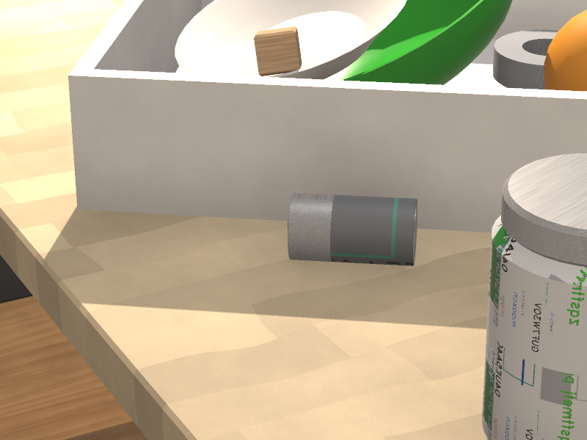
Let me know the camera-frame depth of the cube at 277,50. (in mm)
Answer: 897 millimetres
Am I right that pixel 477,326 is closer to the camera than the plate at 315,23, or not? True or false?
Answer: True
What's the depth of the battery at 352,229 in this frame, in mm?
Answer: 787 millimetres
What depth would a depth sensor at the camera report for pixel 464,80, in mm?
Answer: 1026 millimetres
